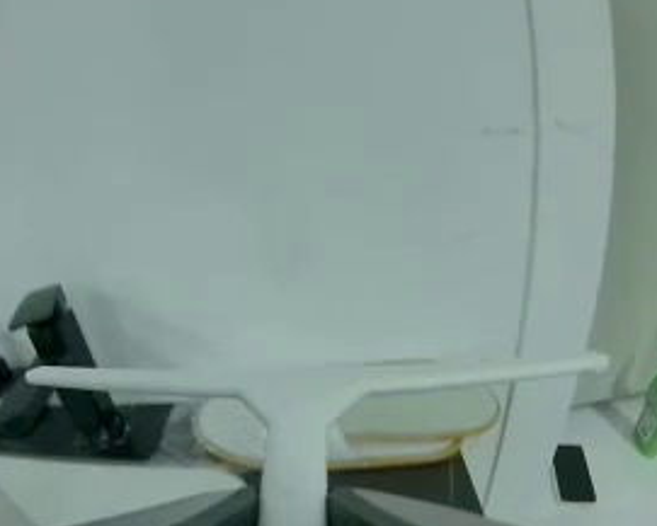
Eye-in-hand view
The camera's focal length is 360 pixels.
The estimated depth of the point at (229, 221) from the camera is 356 millimetres.
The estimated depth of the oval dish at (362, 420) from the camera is 326 millimetres.
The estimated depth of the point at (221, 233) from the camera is 360 millimetres.
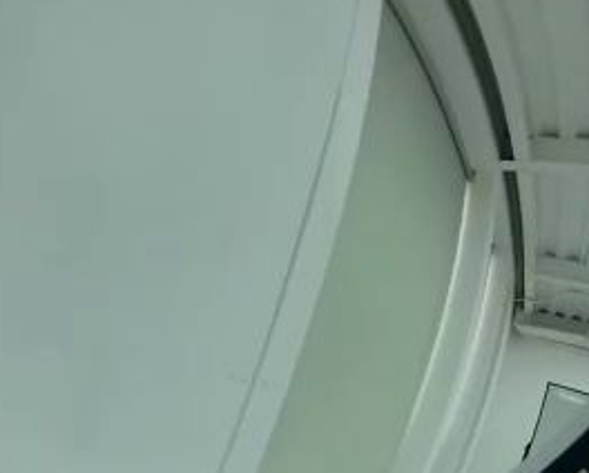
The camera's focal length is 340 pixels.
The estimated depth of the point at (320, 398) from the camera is 993 millimetres.
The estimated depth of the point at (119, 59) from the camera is 349 millimetres.
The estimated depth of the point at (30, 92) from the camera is 271 millimetres.
